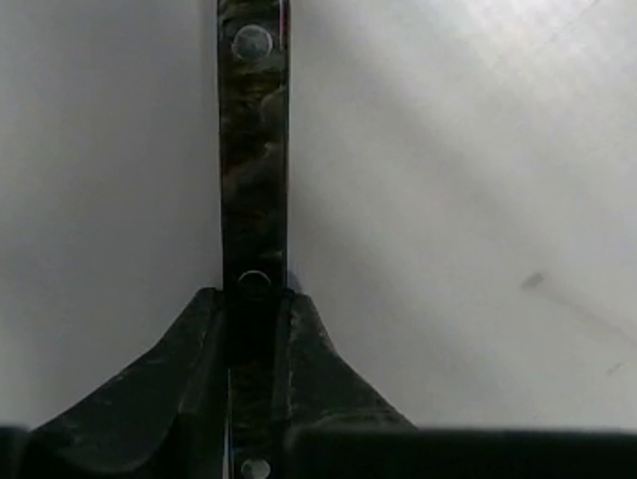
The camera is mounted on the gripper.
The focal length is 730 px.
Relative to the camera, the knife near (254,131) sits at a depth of 12.8 cm.
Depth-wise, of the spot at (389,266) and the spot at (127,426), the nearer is the spot at (127,426).
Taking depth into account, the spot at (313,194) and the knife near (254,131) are 2.1 cm apart.
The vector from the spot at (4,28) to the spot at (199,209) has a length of 4.9 cm.
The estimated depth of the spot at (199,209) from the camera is 14.4 cm.
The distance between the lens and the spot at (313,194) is 14.4 cm.
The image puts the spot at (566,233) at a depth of 14.9 cm.
